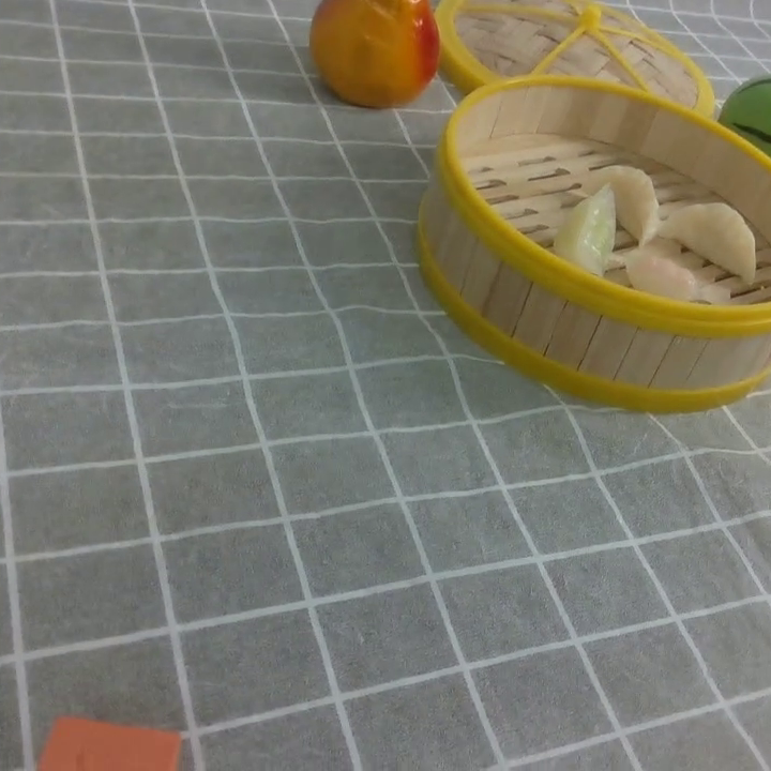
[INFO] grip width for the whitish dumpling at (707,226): 31 mm
